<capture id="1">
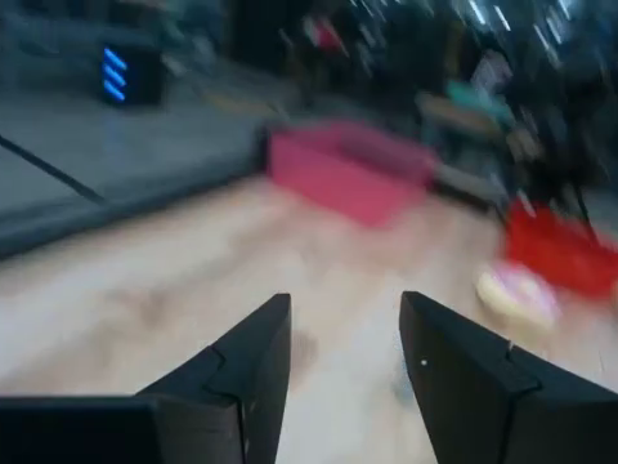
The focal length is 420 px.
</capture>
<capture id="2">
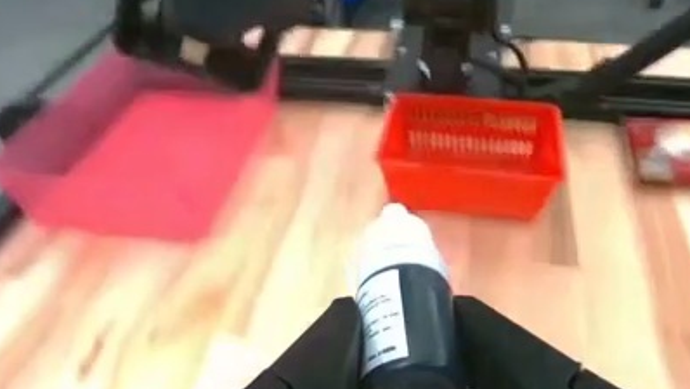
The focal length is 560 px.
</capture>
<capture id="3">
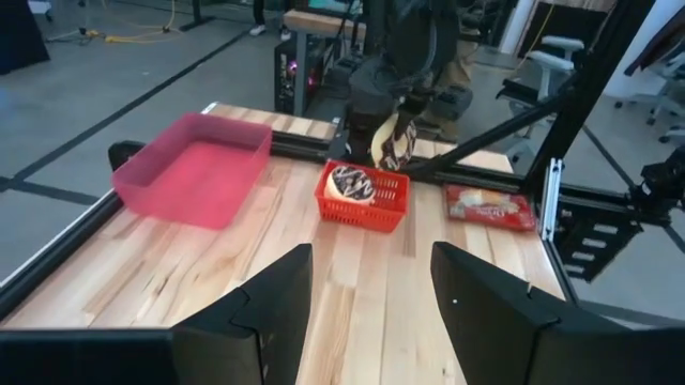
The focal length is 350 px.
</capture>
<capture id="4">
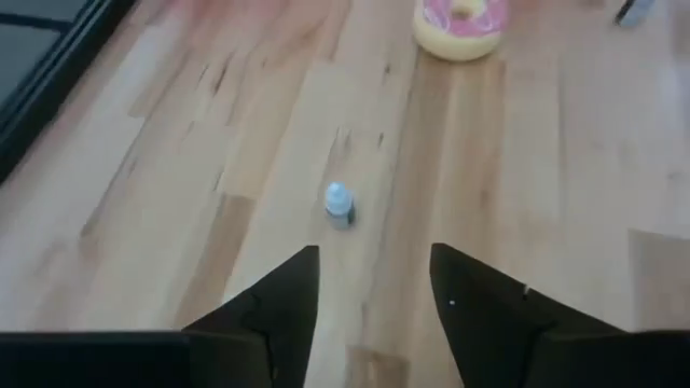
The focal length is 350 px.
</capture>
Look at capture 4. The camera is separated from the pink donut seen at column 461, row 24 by 0.3 meters.
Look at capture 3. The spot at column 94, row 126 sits 2.5 meters from the camera.
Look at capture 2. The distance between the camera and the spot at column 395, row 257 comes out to 0.1 meters.
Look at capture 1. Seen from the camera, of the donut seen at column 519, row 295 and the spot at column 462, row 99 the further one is the spot at column 462, row 99.
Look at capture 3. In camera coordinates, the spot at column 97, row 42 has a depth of 3.8 meters.
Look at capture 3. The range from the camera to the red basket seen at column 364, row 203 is 0.6 meters.
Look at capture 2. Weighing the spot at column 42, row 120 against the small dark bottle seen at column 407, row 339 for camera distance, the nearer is the small dark bottle seen at column 407, row 339.
